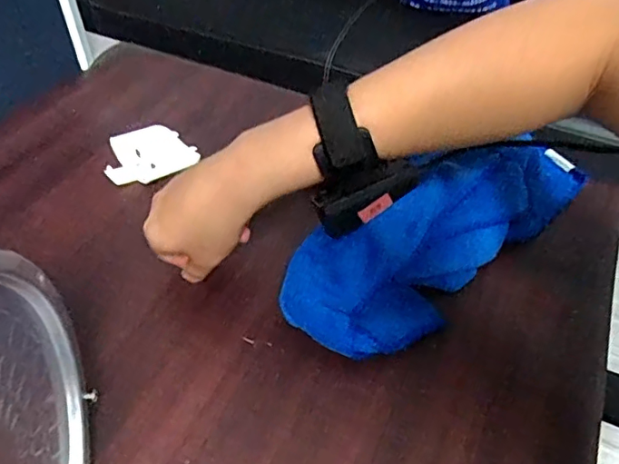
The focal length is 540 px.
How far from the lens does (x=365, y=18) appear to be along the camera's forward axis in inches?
69.18

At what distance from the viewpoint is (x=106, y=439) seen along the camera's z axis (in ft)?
1.124

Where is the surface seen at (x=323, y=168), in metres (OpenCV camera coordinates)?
(0.008, -0.038, 0.322)

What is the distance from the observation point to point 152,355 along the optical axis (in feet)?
1.244

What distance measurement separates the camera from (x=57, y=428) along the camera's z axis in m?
0.284

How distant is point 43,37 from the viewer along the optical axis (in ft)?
1.958

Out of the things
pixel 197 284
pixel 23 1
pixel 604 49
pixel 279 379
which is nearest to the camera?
pixel 604 49

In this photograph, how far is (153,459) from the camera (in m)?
0.331

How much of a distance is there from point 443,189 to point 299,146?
0.155 m

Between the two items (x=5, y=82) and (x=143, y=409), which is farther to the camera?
(x=5, y=82)

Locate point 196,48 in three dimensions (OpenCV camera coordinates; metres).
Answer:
(-0.351, -0.570, 1.696)

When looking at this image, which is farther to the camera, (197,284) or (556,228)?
(556,228)

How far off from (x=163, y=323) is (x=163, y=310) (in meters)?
0.011

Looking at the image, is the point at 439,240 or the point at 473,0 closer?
the point at 439,240

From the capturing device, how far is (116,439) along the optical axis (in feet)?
1.120

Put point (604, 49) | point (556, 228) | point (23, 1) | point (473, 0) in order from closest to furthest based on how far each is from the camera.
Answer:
point (604, 49) < point (556, 228) < point (23, 1) < point (473, 0)

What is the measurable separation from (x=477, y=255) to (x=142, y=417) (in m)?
0.273

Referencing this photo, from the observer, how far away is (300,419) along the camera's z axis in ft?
1.149

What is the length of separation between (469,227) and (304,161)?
0.176 meters

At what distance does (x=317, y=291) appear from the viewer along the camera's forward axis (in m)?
0.379

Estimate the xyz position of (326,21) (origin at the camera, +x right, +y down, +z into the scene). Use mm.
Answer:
(57, -719, 1859)

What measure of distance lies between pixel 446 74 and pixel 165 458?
0.279 m

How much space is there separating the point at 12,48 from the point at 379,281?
0.471 metres
